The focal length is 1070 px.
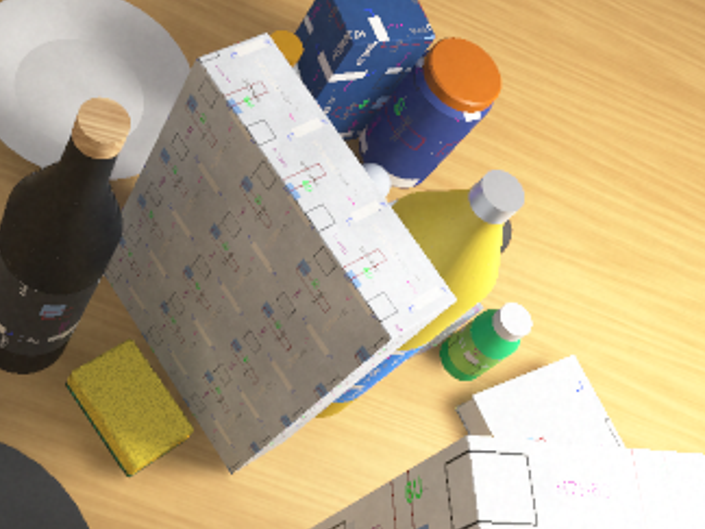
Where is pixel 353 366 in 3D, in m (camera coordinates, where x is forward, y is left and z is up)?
(0.655, 0.000, -0.062)

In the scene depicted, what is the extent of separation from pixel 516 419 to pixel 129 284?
1.169 ft

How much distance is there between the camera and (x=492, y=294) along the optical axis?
3.406ft

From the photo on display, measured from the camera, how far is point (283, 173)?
635mm

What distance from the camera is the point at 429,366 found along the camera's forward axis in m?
0.97

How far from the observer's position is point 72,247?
647 mm

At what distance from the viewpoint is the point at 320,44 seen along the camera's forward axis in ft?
3.02

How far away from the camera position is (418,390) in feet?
3.13

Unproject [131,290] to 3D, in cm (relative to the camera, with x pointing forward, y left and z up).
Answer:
(84.7, 17.7, -2.1)

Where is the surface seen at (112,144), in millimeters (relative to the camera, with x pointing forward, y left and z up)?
(580, 132, 66)

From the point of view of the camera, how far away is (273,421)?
2.486 feet

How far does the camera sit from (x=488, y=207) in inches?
26.11

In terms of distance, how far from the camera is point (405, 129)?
3.198ft
